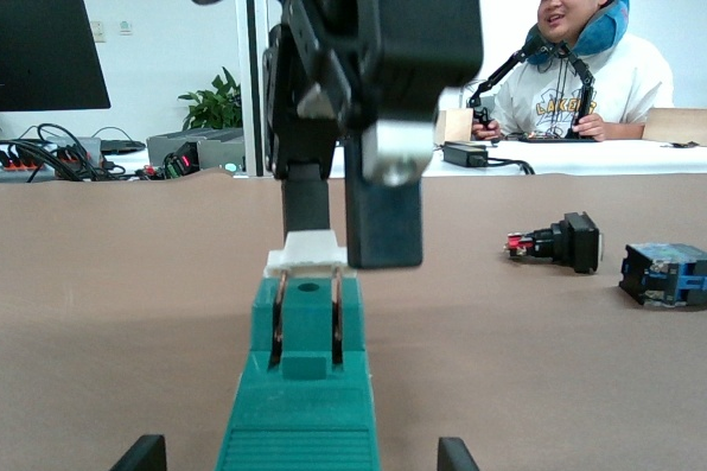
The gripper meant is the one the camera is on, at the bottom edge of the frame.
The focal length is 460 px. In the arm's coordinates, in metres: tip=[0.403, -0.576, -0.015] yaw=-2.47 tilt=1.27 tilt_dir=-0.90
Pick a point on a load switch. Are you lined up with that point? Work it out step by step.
Load switch: at (298, 428)
Spot straight below the gripper: (302, 463)
Gap right in the image ≈ 0.002 m
Gap up in the image ≈ -0.023 m (measured in the arm's xy plane; from this camera angle, the point appears above the landing spot)
Image right, in the arm's axes = (cos(yaw), sin(yaw)) = (cos(-2.47), sin(-2.47)) = (-0.783, -0.622)
Image up, in the arm's axes = (-sin(yaw), cos(yaw)) = (0.622, -0.783)
Move = gap right × image right + gap up × image up = 0.002 × (-0.783, -0.622) + (-0.023) × (0.622, -0.783) = (-0.016, 0.017) m
Goal = tip + move = (0.403, -0.576) + (-0.016, 0.017) = (0.387, -0.559) m
Length of the move = √((-0.016)² + 0.017²) = 0.023 m
Lined up (within 0.02 m)? 0.023 ≥ 0.02, so no
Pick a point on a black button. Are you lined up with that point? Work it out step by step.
Black button: at (565, 241)
Spot straight below the gripper: (302, 463)
Gap right in the image ≈ 0.180 m
Gap up in the image ≈ 0.190 m
Image right, in the arm's axes = (cos(yaw), sin(yaw)) = (cos(-2.47), sin(-2.47)) = (-0.783, -0.622)
Image up, in the arm's axes = (-sin(yaw), cos(yaw)) = (0.622, -0.783)
Move = gap right × image right + gap up × image up = 0.180 × (-0.783, -0.622) + 0.190 × (0.622, -0.783) = (-0.023, -0.261) m
Goal = tip + move = (0.403, -0.576) + (-0.023, -0.261) = (0.380, -0.837) m
Length of the move = √((-0.023)² + (-0.261)²) = 0.262 m
Lined up (within 0.02 m)? 0.262 ≥ 0.02, so no
